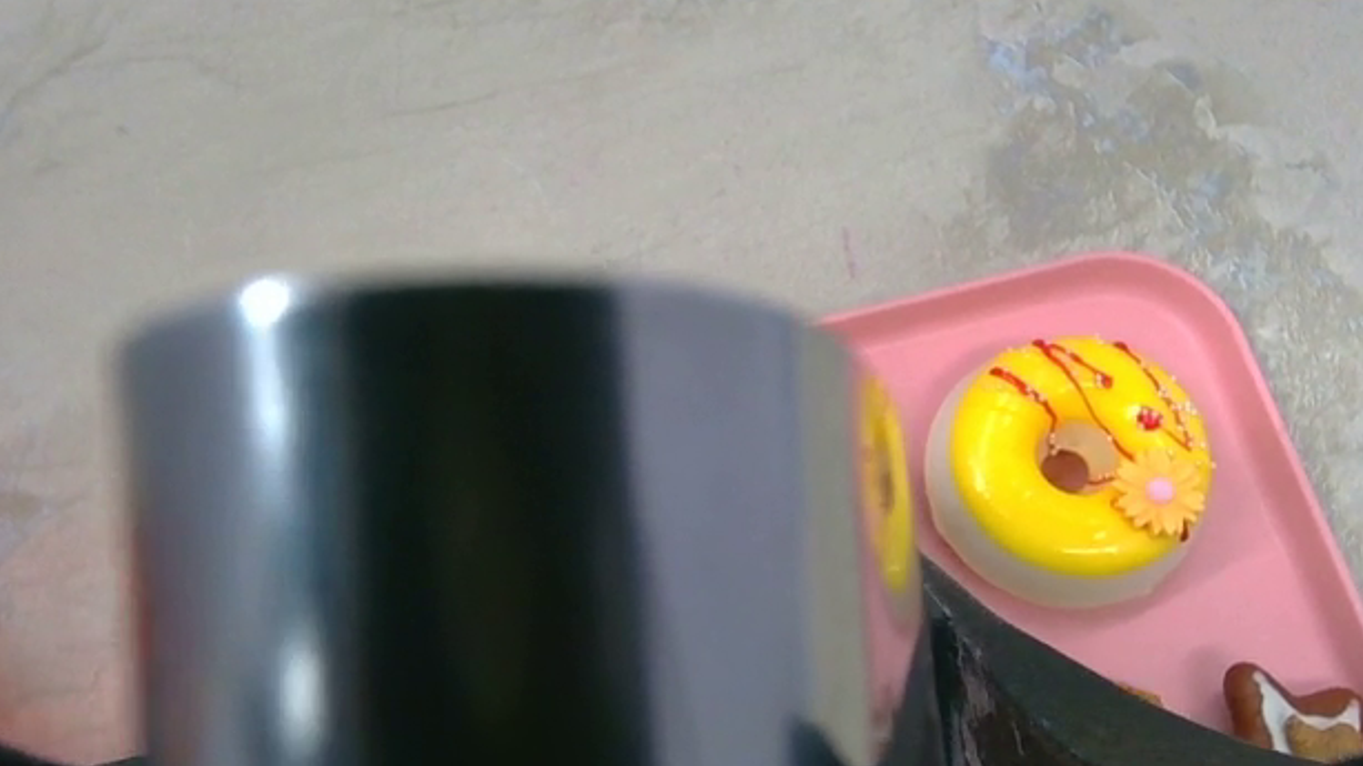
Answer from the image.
The breadth of the doughnut at (x=1066, y=440) is about 67 mm.
